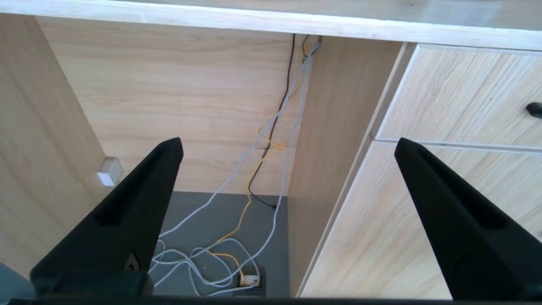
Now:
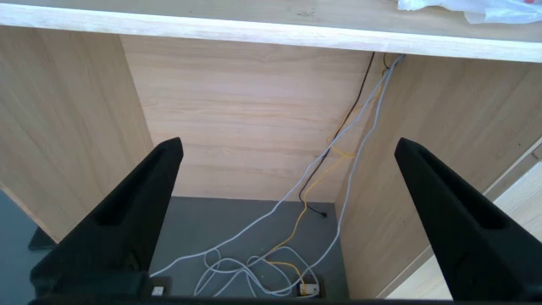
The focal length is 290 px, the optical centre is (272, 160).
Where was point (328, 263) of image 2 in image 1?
[272, 256]
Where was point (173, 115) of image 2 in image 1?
[109, 106]
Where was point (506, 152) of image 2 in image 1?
[358, 133]
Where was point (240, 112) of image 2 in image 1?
[175, 102]
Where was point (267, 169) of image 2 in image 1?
[213, 161]
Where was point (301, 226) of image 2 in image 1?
[249, 219]
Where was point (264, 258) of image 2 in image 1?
[208, 250]
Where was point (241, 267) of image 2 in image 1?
[184, 258]
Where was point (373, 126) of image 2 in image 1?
[304, 117]
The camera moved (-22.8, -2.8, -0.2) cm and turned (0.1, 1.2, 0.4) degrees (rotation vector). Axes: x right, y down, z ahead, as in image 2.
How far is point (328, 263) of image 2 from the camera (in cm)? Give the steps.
In image 1: (272, 256)
Lens distortion: small
Corrected for the turn = (272, 256) rotated by (-0.1, -1.2, -0.4) degrees = (267, 257)
Shift in x = 267 - 328 = -61 px
Pixels from centre = 267 - 272 = -5 px
Depth = (focal length × move right - pixels from centre × move ahead) / shift = (290 × (-22.8) - (-5) × (-0.2)) / (-61) = (-6612 - 1) / (-61) = -6613 / (-61) = 108.4 cm
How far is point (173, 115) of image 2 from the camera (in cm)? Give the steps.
In image 1: (109, 106)
Lens distortion: small
Corrected for the turn = (109, 106) rotated by (-0.1, -1.2, -0.4) degrees = (101, 107)
Shift in x = 101 - 173 = -72 px
Pixels from centre = 101 - 272 = -171 px
Depth = (focal length × move right - pixels from centre × move ahead) / shift = (290 × (-22.8) - (-171) × (-0.2)) / (-72) = (-6612 - 34.2) / (-72) = -6646.2 / (-72) = 92.3 cm
